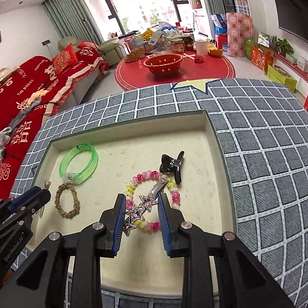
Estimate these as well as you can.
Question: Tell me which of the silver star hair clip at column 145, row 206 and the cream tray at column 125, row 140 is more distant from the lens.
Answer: The cream tray is further.

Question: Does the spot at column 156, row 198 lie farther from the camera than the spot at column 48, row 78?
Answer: Nope

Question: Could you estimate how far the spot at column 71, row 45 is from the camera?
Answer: Looks like 137.2 centimeters.

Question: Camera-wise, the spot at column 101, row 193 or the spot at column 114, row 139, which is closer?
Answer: The closer one is the spot at column 101, row 193.

